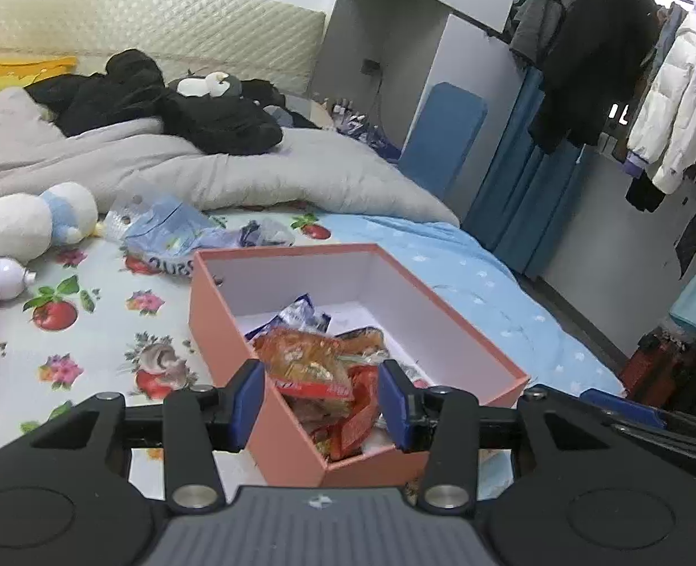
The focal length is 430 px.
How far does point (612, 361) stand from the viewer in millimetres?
2006

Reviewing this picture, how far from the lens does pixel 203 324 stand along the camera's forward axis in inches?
20.28

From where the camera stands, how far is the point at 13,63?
1224 millimetres

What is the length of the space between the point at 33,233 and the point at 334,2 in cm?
203.6

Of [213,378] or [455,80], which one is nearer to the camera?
[213,378]

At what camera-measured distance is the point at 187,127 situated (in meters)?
0.961

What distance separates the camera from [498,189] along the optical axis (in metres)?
2.527

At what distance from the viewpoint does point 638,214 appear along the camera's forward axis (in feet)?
6.198

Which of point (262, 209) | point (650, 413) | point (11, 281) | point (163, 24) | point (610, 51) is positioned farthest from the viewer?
point (163, 24)

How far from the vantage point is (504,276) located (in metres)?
1.092

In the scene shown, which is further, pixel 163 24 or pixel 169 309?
pixel 163 24

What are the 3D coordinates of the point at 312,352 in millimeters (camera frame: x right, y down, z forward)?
(-45, 87, 538)

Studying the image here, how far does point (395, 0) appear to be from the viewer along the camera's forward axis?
6.535ft

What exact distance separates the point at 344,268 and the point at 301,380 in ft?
0.821

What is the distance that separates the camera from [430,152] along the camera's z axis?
6.541 ft

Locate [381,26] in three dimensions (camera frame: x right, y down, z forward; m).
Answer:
(0.205, -1.430, 2.090)

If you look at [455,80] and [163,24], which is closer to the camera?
[163,24]

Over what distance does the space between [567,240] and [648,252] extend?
1.797ft

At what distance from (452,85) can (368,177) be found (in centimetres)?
111.8

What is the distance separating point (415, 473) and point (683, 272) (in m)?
1.369

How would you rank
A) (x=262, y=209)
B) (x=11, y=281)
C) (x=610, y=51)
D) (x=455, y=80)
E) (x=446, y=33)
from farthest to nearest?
(x=455, y=80) → (x=446, y=33) → (x=610, y=51) → (x=262, y=209) → (x=11, y=281)

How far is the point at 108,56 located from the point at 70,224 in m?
1.494

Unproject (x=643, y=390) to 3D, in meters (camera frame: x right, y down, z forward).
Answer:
(1.243, 0.455, 1.436)
